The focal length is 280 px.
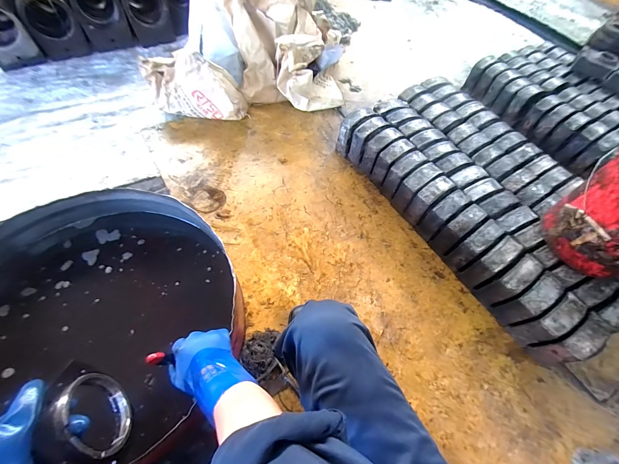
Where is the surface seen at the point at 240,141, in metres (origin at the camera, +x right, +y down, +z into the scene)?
(-0.314, -0.410, 1.267)

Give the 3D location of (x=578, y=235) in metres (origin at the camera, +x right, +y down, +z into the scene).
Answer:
(0.770, 0.009, 0.801)

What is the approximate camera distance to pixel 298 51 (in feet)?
3.97

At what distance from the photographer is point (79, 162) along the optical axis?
116.6 centimetres

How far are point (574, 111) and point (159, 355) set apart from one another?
6.020 ft

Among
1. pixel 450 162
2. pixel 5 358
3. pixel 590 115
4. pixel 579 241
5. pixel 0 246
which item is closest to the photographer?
pixel 5 358

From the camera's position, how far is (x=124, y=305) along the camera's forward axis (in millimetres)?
615

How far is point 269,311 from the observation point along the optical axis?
0.91 metres

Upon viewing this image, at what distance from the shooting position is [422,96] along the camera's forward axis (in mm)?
1267

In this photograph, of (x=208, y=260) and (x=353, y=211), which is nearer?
(x=208, y=260)

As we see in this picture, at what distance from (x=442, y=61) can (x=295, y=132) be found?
115.0 cm

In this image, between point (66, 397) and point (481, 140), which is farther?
point (481, 140)

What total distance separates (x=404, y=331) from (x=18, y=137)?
173.6 centimetres

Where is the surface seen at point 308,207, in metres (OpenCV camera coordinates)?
(-0.004, -0.098, 1.123)

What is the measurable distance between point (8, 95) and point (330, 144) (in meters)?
1.44

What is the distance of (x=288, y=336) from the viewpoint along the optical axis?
0.45 meters

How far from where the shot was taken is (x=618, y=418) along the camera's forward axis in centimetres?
80.1

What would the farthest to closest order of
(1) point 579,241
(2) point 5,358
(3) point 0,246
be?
(1) point 579,241 > (3) point 0,246 > (2) point 5,358

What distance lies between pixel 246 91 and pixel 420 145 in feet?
2.78

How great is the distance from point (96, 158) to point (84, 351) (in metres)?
0.94

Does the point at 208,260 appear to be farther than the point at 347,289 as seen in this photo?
No

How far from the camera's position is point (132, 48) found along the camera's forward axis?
4.997ft

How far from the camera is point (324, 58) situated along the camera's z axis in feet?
4.51
